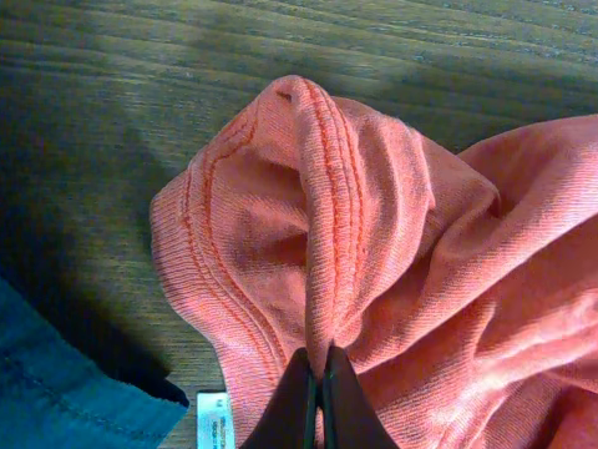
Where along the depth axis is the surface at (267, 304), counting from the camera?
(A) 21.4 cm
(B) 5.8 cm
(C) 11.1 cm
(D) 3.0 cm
(C)

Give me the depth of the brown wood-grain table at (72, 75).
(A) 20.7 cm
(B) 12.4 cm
(B)

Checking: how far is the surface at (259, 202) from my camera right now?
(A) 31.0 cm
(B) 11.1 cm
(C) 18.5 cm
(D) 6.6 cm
(B)

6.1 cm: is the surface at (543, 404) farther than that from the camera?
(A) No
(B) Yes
(B)

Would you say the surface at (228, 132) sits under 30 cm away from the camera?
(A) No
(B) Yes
(B)

